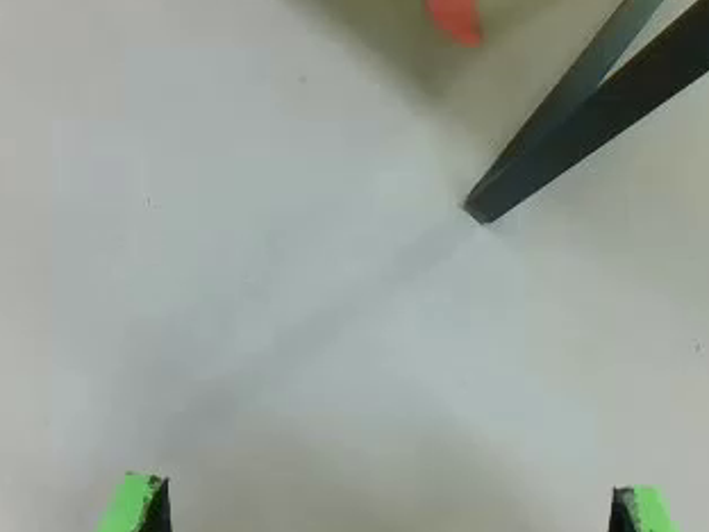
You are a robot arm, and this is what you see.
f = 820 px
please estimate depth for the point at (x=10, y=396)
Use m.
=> The camera is 0.241m from the point at (x=10, y=396).
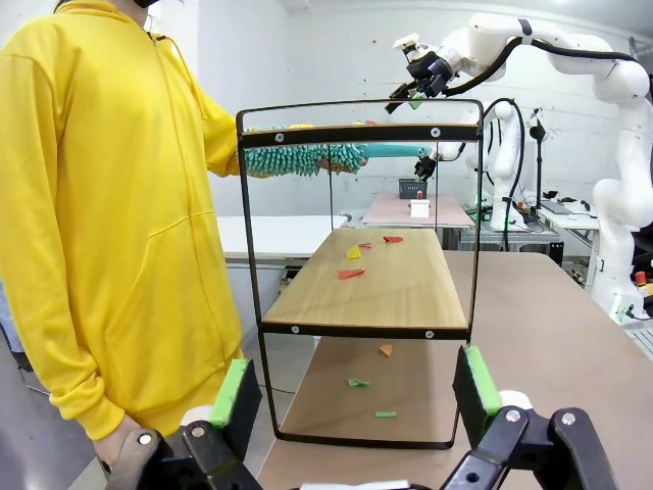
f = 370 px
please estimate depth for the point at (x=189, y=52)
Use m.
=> The camera is 1.660m from the point at (x=189, y=52).
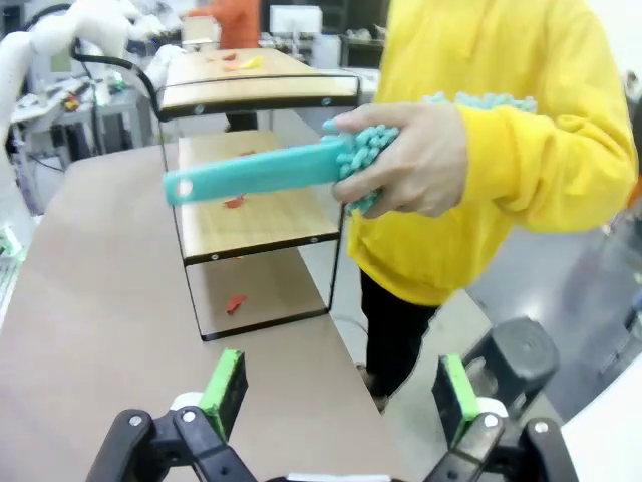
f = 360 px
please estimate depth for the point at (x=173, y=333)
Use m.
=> The camera is 0.513m from the point at (x=173, y=333).
